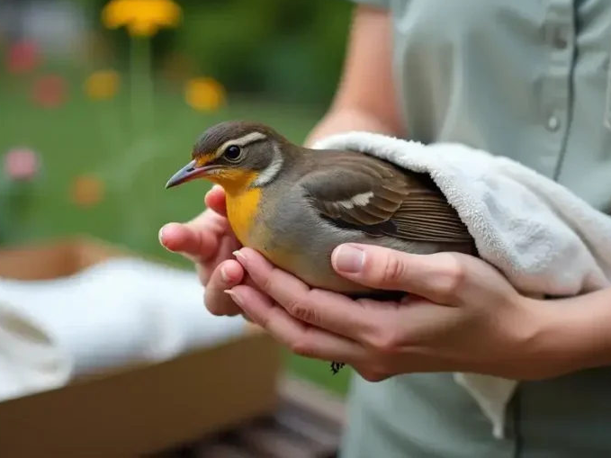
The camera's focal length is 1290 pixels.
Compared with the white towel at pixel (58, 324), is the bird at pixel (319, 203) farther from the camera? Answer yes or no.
No.
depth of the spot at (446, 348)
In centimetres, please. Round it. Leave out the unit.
62
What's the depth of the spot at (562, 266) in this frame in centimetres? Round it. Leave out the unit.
65
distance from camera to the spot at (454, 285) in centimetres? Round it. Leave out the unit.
60
